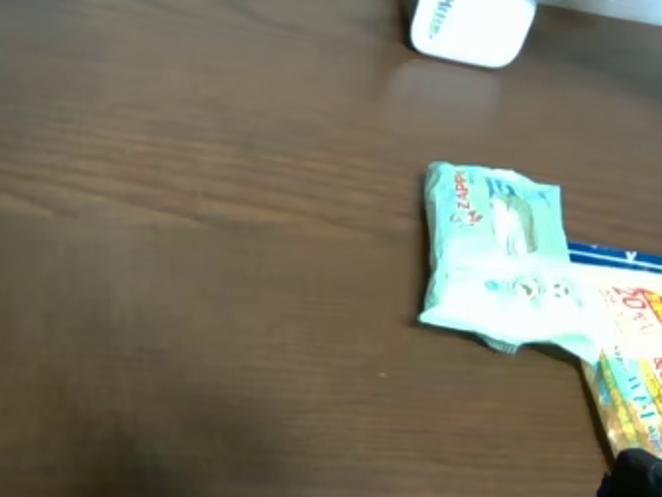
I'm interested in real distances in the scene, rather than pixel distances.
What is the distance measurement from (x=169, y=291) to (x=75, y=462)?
87 mm

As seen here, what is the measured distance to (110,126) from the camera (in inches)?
13.72

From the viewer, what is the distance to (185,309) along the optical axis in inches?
10.89

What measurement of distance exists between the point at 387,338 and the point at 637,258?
16.6cm

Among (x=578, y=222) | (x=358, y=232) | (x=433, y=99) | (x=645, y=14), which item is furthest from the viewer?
(x=645, y=14)

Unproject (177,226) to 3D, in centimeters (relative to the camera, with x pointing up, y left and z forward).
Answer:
(1.1, 7.6, 31.0)

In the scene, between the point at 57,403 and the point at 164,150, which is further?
the point at 164,150

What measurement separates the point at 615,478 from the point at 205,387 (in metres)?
0.18

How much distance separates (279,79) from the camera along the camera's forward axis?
1.394ft

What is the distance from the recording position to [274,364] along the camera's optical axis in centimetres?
27.0

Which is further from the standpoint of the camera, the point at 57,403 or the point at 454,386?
the point at 454,386

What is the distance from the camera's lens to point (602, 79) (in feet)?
1.82

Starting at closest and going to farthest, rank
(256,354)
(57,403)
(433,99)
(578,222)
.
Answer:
(57,403) → (256,354) → (578,222) → (433,99)

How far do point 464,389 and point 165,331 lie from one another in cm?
13.4

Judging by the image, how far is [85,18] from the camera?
418 mm

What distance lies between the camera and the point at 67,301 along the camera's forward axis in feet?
0.86

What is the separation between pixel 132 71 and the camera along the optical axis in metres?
0.39

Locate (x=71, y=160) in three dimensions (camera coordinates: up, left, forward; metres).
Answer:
(0.046, 0.134, 0.322)

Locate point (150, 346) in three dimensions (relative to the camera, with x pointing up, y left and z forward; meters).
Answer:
(-0.041, 0.075, 0.259)

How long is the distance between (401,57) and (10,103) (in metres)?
0.28

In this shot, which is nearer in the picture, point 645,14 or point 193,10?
point 193,10

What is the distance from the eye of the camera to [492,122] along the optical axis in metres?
0.46

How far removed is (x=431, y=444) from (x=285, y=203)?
0.15 m
